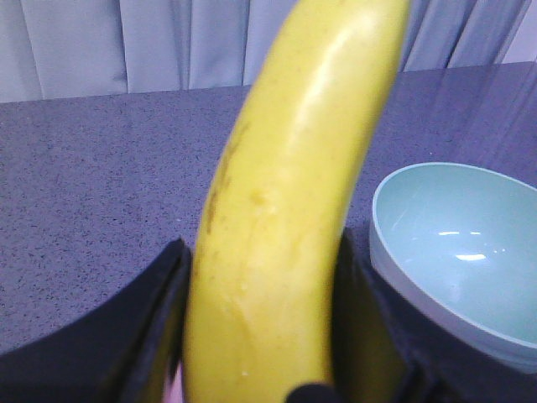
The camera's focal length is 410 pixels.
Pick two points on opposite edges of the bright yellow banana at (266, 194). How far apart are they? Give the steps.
Physical size ≈ 3.5 cm
Endpoints: (212, 183), (346, 211)
Apparent size = sqrt((346 - 212)^2 + (211 - 183)^2) = 137 px
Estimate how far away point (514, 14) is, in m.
0.878
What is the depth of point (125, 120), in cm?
57.4
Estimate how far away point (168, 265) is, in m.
0.099
